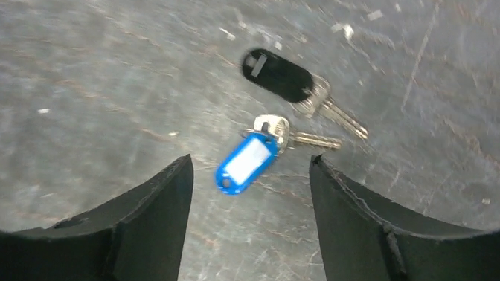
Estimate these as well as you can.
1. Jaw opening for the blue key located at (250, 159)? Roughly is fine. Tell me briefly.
I'd say 2 centimetres.
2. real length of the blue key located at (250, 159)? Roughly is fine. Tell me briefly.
It measures roughly 5 centimetres.
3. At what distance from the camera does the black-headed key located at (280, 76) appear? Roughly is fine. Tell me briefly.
Roughly 20 centimetres.
